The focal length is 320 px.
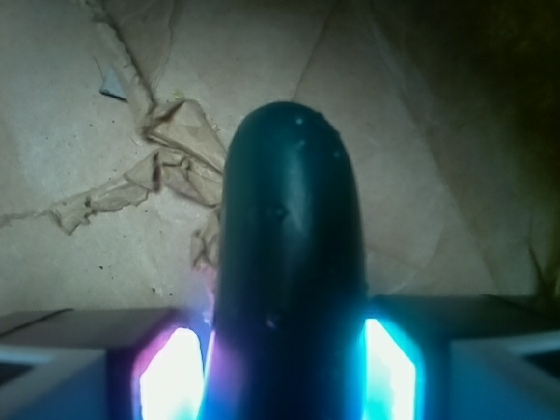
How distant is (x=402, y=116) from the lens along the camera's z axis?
0.068 metres

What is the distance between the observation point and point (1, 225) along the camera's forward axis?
0.195 feet

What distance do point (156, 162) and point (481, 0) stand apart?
0.266 feet

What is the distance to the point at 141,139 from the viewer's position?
2.50 inches

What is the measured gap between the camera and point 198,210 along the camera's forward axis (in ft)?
0.210

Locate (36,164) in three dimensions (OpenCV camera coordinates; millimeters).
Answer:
(-51, -10, 61)

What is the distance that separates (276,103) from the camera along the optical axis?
0.066m

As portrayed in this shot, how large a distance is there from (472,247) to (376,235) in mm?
23

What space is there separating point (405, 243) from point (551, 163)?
40 millimetres

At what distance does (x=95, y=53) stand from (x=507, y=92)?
91mm

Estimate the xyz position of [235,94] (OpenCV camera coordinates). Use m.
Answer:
(-0.009, -0.024, 0.066)

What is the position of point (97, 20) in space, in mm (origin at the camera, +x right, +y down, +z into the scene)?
(-39, -41, 63)

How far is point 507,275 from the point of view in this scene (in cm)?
7.2

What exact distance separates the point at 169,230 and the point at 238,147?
0.87 inches

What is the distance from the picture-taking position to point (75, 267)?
6.1 centimetres

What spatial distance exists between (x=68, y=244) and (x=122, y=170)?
0.019 metres

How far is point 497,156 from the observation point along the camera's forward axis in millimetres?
71

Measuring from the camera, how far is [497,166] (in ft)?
0.232
